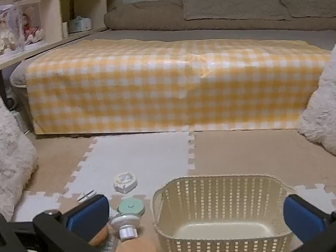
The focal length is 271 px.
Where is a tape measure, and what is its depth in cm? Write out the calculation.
Position in the image: (124, 181)
Edges: (114, 188), (136, 176)
Apparent size = √((136 - 114)² + (188 - 176)²) = 25 px
Actual size ≈ 5.3 cm
Distance = focal length × actual size / apparent size = 271 × 5.3 / 25 = 57.5 cm
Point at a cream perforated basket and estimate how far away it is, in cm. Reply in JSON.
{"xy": [222, 222], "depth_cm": 44.8}
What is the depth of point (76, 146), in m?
0.725
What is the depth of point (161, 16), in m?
1.654
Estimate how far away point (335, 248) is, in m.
0.066
